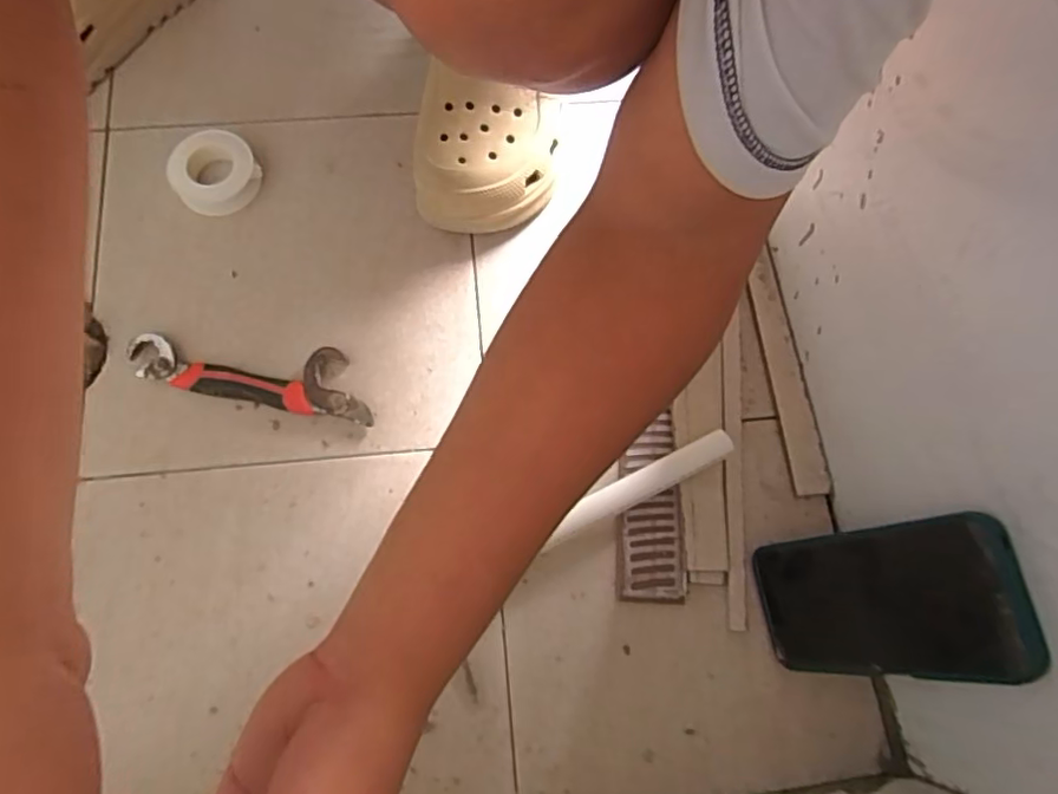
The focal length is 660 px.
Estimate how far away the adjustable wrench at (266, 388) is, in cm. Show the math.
Opposite edges: (128, 359), (362, 401)
Real size parallel to the image plane: about 18.0 cm
Size in pixels = sqrt((362 - 128)^2 + (401 - 359)^2) = 238 px
Depth = focal length * real size / size in pixels = 660 * 18.0 / 238 = 49.9 cm
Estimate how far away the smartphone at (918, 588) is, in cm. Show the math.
Opposite edges: (769, 635), (1029, 592)
Real size parallel to the image plane: about 15.9 cm
Size in pixels = sqrt((1029 - 769)^2 + (635 - 592)^2) = 264 px
Depth = focal length * real size / size in pixels = 660 * 15.9 / 264 = 39.8 cm
